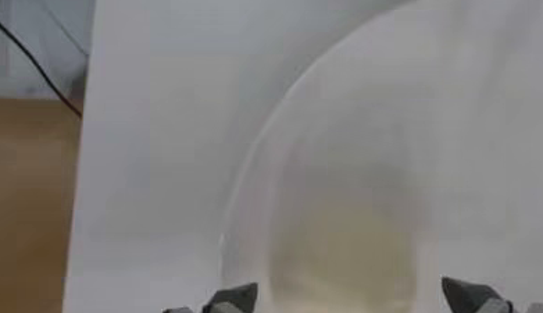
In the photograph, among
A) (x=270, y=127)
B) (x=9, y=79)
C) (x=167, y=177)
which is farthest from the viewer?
(x=9, y=79)

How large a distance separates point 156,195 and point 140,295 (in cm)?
5.8

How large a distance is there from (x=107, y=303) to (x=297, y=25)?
19.0cm

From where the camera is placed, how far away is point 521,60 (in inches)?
9.32

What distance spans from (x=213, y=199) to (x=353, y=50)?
11.2cm

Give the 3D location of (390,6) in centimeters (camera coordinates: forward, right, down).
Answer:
(25.6, 6.7, -8.4)

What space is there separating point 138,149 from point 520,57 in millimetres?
215

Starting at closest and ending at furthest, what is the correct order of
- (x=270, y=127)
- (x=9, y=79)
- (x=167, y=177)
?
(x=270, y=127) → (x=167, y=177) → (x=9, y=79)

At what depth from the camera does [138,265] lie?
267 mm

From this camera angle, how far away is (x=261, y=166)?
0.242 meters

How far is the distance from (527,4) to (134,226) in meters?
0.243

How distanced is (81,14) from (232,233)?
26.51 inches

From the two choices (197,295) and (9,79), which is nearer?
(197,295)

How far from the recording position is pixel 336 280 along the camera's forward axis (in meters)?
0.254

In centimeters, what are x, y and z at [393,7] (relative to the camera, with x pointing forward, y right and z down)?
(25.5, 6.9, -8.3)

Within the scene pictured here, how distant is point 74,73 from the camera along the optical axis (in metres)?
0.830

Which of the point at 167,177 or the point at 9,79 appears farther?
the point at 9,79

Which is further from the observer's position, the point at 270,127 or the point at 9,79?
the point at 9,79

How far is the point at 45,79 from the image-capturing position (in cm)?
82.4

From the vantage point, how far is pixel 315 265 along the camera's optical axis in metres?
0.254

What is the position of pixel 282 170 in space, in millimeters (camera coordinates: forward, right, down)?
(245, 7, 8)

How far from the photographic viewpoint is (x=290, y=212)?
250mm

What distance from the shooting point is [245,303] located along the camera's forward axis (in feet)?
0.667
